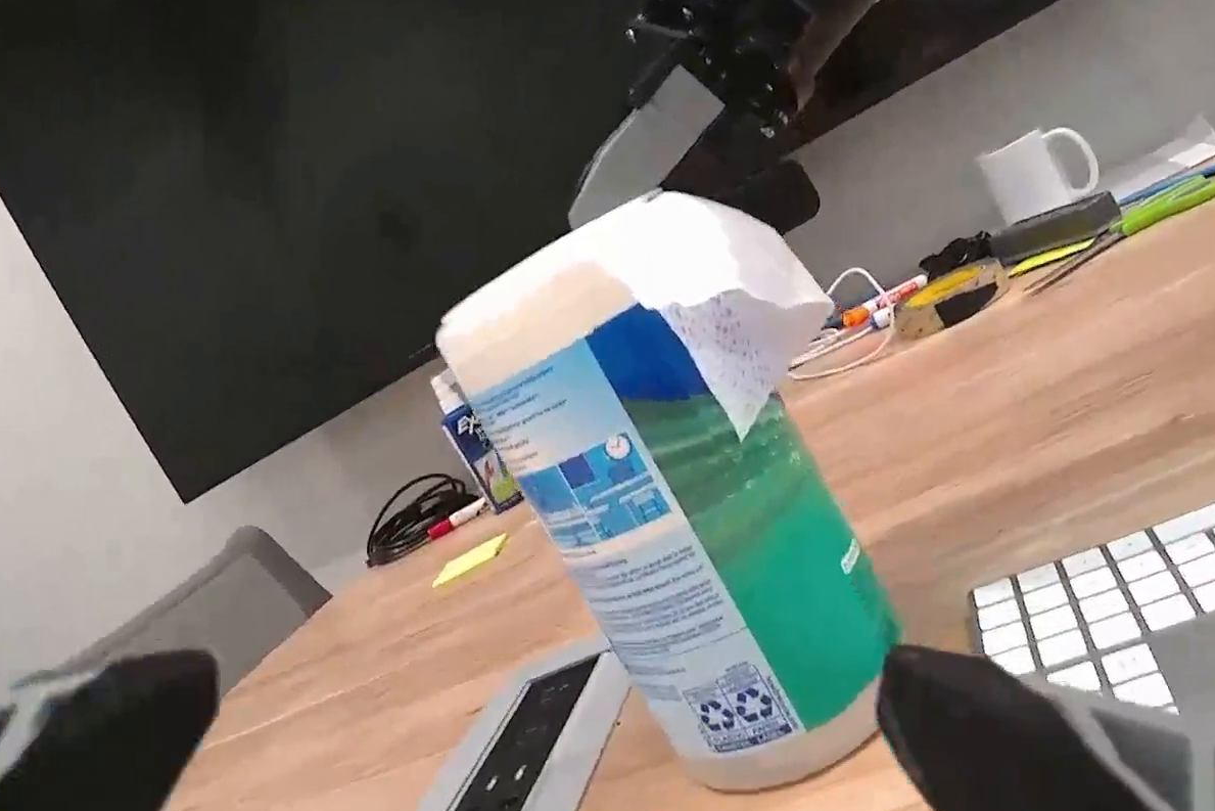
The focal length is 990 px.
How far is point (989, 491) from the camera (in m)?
0.51
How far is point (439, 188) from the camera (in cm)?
122.6
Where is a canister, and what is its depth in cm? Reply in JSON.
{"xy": [699, 528], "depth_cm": 34.4}
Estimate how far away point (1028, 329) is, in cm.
74.3
